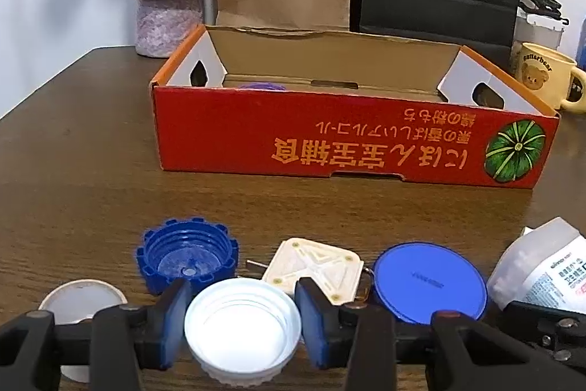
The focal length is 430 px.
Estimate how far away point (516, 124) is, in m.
0.286
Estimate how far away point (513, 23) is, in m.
0.532
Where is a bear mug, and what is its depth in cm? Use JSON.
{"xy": [546, 76], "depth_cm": 49.3}
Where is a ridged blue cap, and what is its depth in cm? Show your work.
Location: (187, 256)
Edges: (136, 260), (238, 251)
Size in pixels = sqrt((238 - 136)^2 + (260 - 251)^2) = 102 px
True size: about 5.5 cm
Depth = focal length * true size / size in pixels = 430 * 5.5 / 102 = 23.2 cm
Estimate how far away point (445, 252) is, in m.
0.225
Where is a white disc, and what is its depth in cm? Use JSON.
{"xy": [82, 302], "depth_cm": 19.0}
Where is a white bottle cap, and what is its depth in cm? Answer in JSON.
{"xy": [243, 330], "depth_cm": 13.0}
